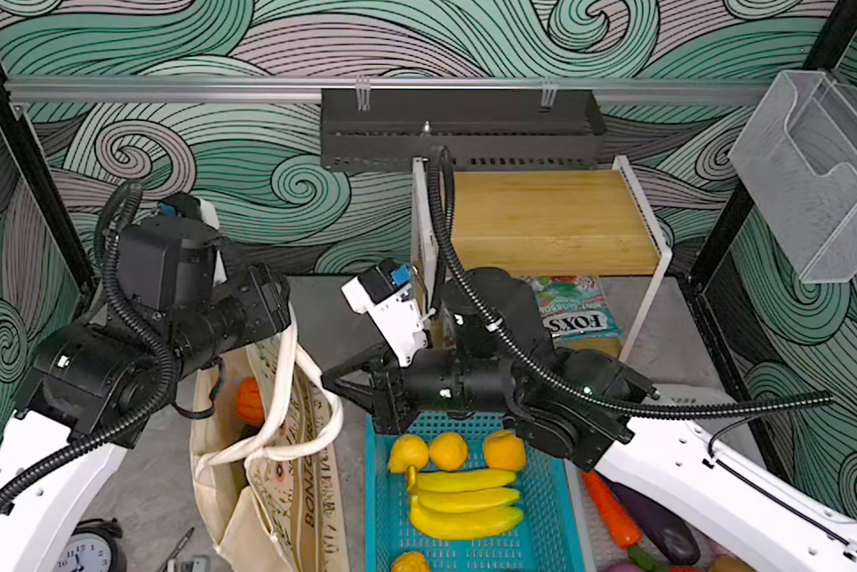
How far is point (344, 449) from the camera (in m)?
0.998
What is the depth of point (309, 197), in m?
1.148
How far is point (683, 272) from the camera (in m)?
1.268
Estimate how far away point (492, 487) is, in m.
0.924
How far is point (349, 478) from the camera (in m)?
0.966
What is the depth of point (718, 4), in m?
0.890
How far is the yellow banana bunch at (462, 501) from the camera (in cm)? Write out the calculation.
Opposite edges: (409, 501), (516, 501)
True size ≈ 15.1 cm
Size in pixels = 516 − 409 = 107 px
Focal length ≈ 650 px
Distance = focal length × true size ÷ size in pixels = 650 × 15.1 ÷ 107 = 91.7 cm
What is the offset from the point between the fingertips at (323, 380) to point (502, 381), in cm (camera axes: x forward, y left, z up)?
-11.7, -15.4, 0.8
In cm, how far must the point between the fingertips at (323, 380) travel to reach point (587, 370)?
26.0
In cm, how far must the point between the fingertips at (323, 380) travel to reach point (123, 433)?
26.4
